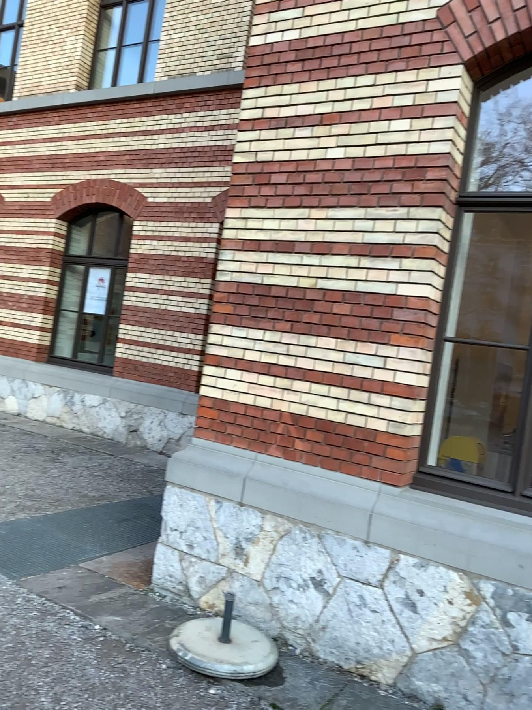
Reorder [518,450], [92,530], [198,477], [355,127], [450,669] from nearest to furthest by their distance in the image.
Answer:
[450,669]
[518,450]
[355,127]
[198,477]
[92,530]

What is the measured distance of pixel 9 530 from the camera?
15.6 ft

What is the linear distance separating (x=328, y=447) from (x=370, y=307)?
2.77ft

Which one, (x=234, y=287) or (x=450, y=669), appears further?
(x=234, y=287)

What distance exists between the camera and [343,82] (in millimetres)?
3799

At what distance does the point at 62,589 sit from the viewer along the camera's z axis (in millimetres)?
3894

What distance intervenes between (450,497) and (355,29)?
9.20 feet

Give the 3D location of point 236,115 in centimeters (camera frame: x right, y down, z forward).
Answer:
(-19, -161, 422)

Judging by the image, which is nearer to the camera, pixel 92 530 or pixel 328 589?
pixel 328 589

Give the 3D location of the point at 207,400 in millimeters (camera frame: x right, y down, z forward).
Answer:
(-386, 297, 4141)

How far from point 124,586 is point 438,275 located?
272 centimetres

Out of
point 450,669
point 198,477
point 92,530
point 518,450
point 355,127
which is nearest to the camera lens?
point 450,669

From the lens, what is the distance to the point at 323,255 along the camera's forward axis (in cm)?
377

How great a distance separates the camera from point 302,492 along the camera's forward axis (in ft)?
11.9

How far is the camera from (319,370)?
12.3 ft

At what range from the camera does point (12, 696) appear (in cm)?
276

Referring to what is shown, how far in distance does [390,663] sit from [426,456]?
1.11 meters

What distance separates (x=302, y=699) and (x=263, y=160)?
3107 millimetres

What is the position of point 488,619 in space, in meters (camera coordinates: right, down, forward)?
(1.09, 1.29, 3.08)

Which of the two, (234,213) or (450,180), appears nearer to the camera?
(450,180)

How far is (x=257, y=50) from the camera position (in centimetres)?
416

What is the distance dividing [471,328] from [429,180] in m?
1.06

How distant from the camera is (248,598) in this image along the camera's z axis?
3.78 metres
